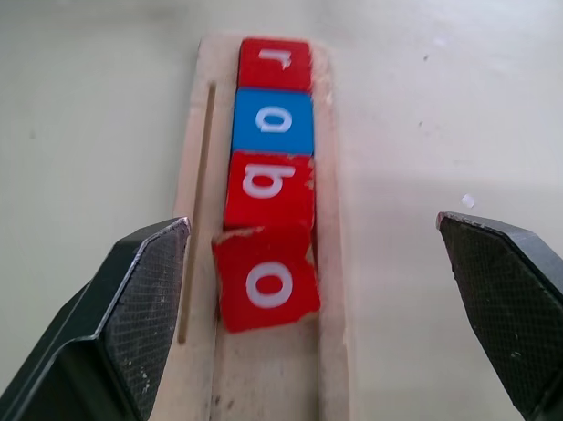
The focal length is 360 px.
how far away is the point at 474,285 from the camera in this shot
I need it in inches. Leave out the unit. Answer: 3.3
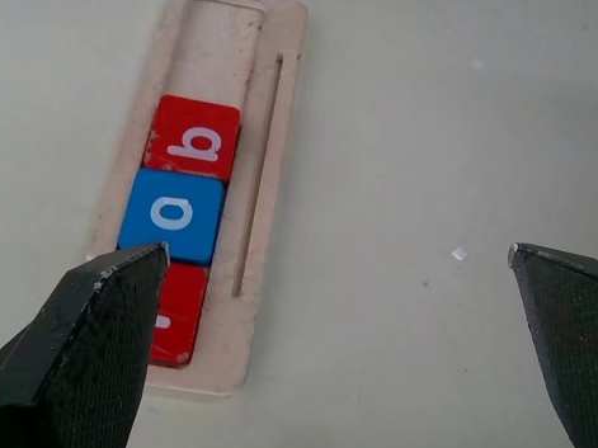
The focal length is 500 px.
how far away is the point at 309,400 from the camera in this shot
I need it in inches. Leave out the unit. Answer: 6.3
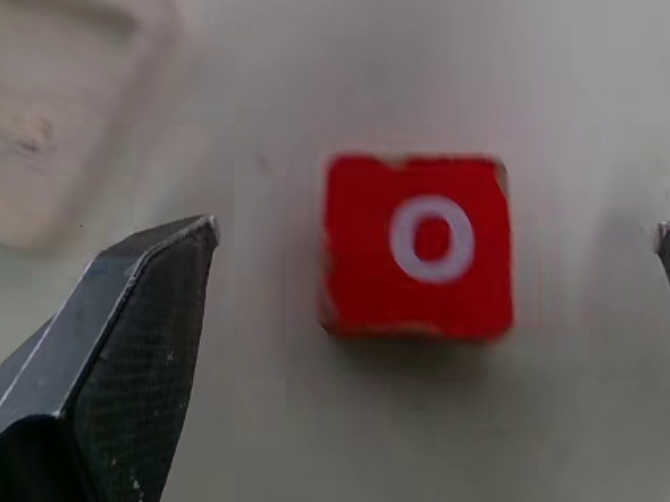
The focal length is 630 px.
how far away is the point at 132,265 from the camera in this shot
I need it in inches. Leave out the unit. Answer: 2.9
